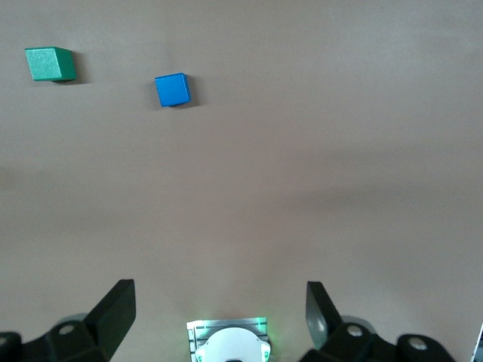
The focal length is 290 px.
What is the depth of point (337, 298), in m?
0.715
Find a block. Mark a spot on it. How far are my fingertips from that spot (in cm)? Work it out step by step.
Where the fingertips would meet: at (224, 288), depth ≈ 16.4 cm
Block: at (50, 63), depth ≈ 47.5 cm
Ahead = object depth - fingertip depth = 47.5 - 16.4 = 31.1 cm
Right of the fingertips ≈ -30.5 cm
Down from the fingertips ≈ -25.5 cm
Distance = sqrt(ahead^2 + right^2 + down^2) = sqrt(31.1^2 + (-30.5)^2 + (-25.5)^2) = 50.5 cm
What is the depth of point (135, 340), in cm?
71.7
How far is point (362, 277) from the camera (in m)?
0.700
